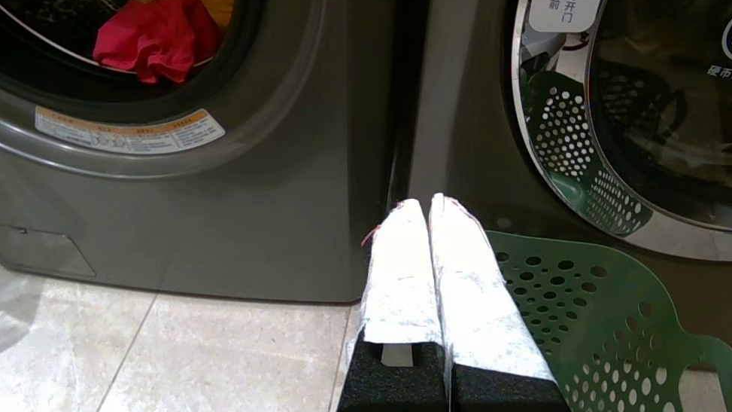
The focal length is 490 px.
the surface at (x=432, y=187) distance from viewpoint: 0.587 m
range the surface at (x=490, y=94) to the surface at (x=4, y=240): 0.794 m
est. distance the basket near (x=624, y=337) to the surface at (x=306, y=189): 0.438 m
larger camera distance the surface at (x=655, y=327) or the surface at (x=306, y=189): the surface at (x=306, y=189)
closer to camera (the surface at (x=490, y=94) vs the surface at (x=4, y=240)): the surface at (x=490, y=94)
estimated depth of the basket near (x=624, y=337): 0.567 m
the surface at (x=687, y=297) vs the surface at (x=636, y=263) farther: the surface at (x=687, y=297)
